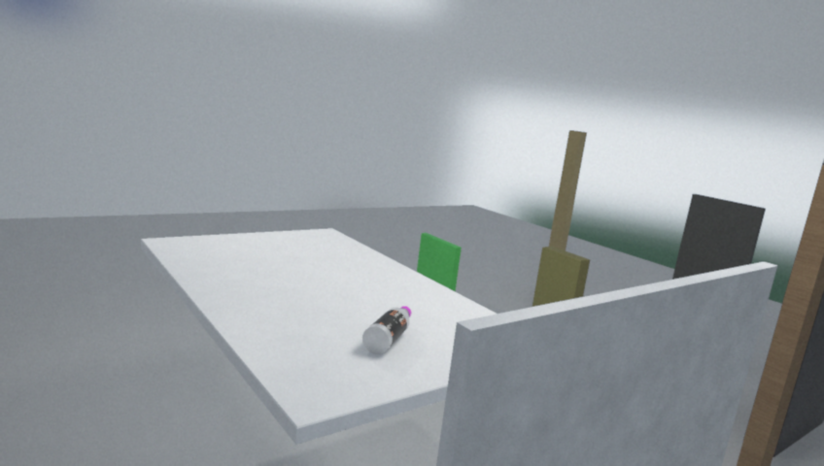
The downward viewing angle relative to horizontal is 14 degrees.
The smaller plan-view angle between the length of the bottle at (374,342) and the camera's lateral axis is 71 degrees.
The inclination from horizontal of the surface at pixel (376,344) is 90 degrees.
